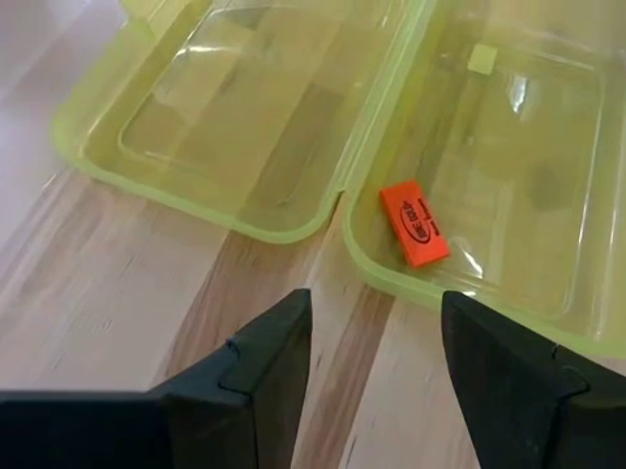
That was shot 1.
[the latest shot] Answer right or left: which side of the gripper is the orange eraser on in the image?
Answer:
right
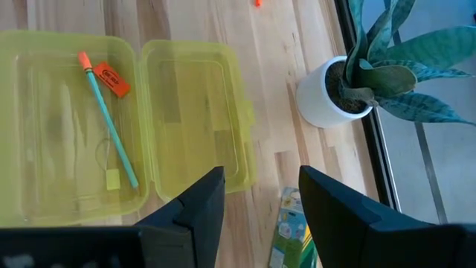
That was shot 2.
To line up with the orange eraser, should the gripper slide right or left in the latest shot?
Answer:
left
